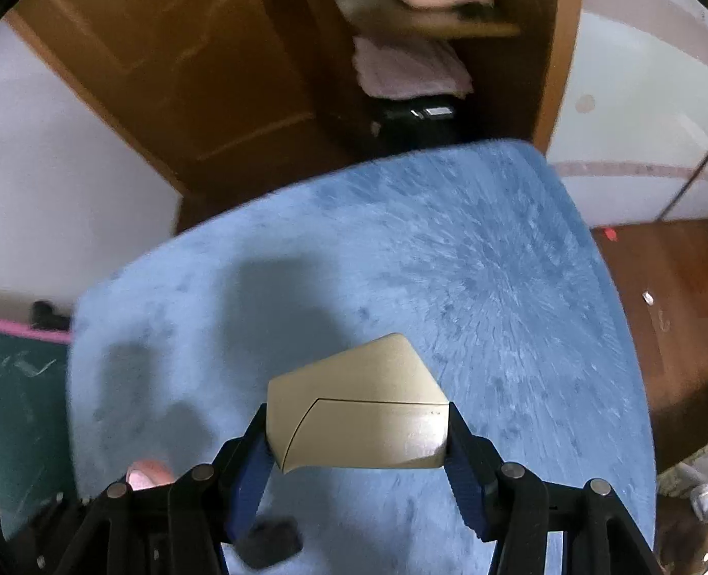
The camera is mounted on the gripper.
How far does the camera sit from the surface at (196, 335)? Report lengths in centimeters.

About 27.4 centimeters.

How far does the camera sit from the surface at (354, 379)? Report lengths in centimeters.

About 9.1 centimeters.

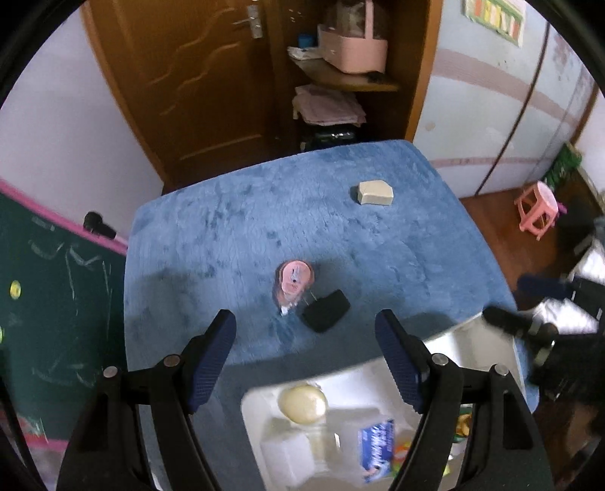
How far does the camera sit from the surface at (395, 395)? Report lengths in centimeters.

About 23.8 centimeters.

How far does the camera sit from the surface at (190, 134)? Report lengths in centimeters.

About 107.8 centimeters.

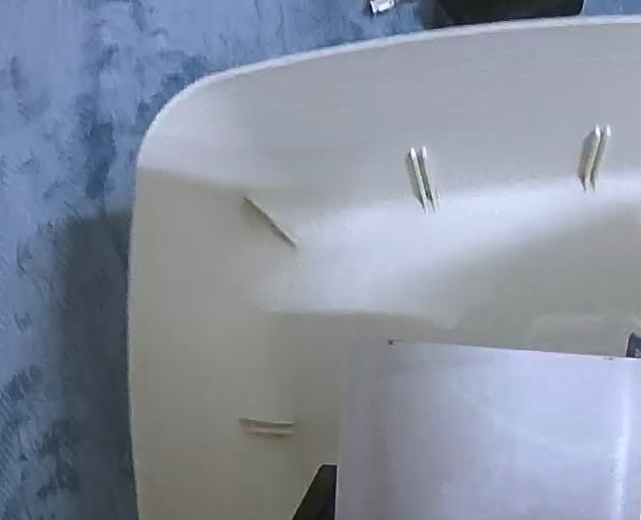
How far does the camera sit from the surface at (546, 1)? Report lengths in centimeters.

About 20.3 centimeters.

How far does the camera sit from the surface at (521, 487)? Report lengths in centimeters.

About 8.2 centimeters.

